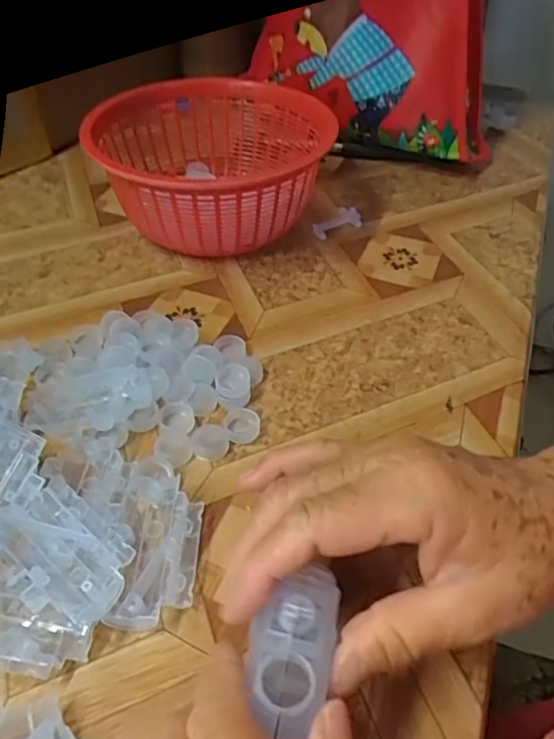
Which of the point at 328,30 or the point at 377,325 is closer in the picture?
the point at 377,325

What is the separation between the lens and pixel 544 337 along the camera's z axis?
1.758 m

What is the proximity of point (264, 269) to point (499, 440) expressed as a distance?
0.728ft

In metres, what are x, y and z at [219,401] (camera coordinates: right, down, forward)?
(-0.034, 0.019, 0.351)

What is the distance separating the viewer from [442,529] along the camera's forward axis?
0.201 m

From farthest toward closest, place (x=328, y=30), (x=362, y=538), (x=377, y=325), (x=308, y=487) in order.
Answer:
(x=328, y=30), (x=377, y=325), (x=308, y=487), (x=362, y=538)

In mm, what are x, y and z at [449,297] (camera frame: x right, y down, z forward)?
(128, -53, 440)

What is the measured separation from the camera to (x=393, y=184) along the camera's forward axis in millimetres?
602

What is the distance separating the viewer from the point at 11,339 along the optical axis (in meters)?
0.375

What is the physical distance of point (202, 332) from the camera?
1.343ft

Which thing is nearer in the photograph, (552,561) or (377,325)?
(552,561)

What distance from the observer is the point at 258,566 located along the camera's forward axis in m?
0.206

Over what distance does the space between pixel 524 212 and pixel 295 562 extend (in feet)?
1.535

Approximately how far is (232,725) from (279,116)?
498mm

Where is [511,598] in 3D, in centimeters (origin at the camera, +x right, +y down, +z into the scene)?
(8.1, 7.9, 20.4)

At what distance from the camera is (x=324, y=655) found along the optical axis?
20.1 cm

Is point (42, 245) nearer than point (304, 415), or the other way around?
point (304, 415)

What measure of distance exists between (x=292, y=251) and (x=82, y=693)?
1.156 feet

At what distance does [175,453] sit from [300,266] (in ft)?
0.683

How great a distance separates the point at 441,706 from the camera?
23.4 cm

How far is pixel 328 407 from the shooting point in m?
0.355

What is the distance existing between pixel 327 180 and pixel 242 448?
355mm

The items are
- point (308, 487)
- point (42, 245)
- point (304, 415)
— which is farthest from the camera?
point (42, 245)
